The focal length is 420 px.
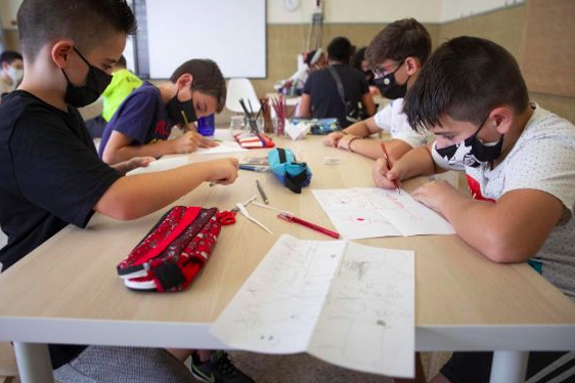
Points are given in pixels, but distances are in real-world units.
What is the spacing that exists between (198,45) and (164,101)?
14.8 ft

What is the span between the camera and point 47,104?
0.85 metres

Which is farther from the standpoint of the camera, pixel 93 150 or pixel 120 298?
pixel 93 150

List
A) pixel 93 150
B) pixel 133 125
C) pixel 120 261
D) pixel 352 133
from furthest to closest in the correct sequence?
1. pixel 352 133
2. pixel 133 125
3. pixel 93 150
4. pixel 120 261

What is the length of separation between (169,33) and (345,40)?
11.6 feet

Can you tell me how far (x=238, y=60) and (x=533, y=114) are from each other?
537 cm

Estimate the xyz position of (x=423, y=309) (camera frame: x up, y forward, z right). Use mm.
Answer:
(-160, 578, 184)

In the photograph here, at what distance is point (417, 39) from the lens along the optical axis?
1.63 metres

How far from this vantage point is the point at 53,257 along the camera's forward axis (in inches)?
28.5

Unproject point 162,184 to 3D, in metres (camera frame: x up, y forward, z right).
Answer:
(0.01, 0.87, -0.26)

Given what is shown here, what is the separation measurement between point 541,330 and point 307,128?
4.98 feet

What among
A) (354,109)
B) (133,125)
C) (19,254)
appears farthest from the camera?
(354,109)

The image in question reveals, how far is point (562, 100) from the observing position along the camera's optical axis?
2.62 m

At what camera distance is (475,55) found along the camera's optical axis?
87 cm

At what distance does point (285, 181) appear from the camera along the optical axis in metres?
1.13

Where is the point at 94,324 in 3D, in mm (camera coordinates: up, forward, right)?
(-173, 543, -252)

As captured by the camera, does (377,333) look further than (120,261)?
No

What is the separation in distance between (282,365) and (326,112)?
6.65 feet

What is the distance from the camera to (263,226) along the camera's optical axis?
2.84 ft

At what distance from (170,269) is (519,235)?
22.0 inches

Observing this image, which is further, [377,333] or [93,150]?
[93,150]

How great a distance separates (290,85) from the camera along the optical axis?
4.47 meters

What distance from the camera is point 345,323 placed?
1.82ft
